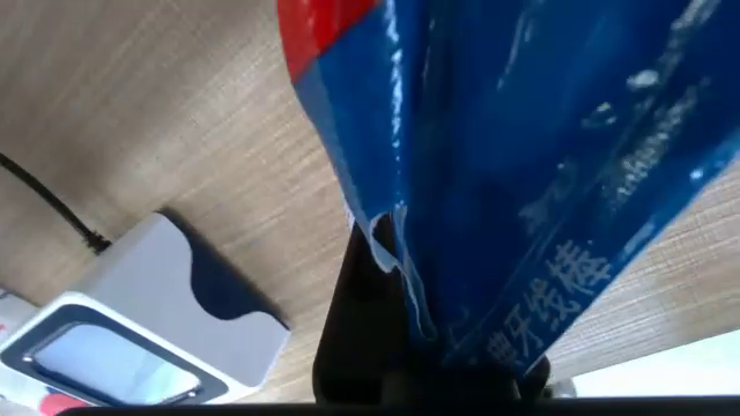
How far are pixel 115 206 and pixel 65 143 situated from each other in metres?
0.039

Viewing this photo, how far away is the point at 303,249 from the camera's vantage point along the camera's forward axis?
0.202 metres

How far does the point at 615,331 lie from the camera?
0.661 ft

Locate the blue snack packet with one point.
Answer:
(520, 139)

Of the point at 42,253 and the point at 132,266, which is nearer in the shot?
the point at 132,266

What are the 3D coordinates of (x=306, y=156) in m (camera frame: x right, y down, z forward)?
(-0.029, -0.022, 0.176)

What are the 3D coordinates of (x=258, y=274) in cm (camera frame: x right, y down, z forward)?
(-6.3, 3.9, 21.5)

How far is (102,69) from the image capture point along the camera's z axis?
170 millimetres

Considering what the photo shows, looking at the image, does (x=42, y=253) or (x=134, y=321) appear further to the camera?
(x=42, y=253)

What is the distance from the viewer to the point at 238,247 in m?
0.207

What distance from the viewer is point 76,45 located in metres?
0.167

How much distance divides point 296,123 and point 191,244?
99 millimetres

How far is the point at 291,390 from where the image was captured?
0.862ft

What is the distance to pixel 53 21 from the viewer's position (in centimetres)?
16.3

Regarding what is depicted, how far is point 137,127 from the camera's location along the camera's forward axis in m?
0.182

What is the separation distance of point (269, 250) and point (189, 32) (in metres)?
0.110

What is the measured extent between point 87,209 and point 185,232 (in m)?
0.058
